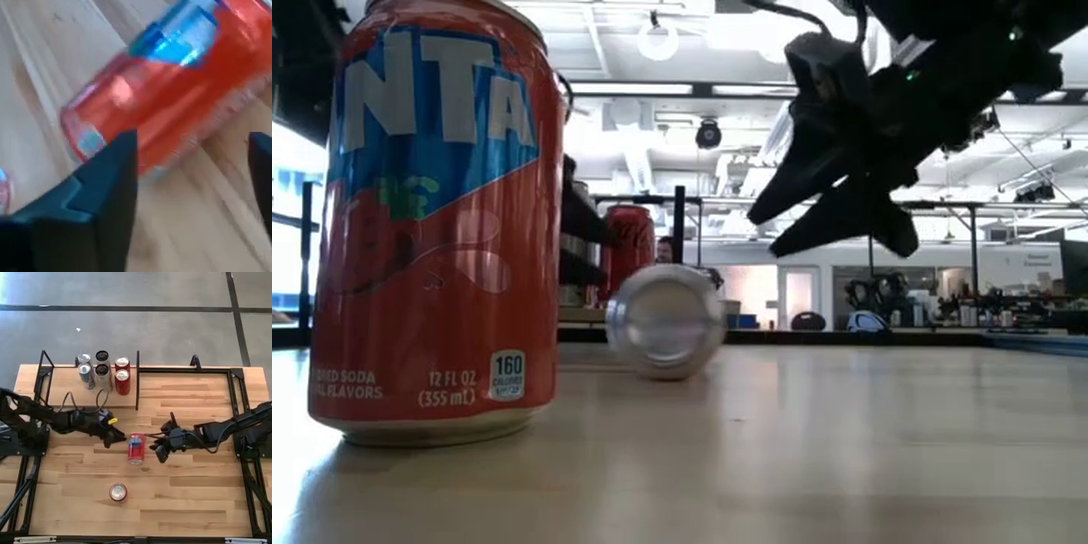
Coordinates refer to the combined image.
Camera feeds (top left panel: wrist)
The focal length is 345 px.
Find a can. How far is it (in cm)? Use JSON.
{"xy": [178, 76], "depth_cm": 15.6}
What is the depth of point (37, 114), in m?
0.286
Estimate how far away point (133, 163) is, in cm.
8.6
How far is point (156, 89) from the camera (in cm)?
15.8
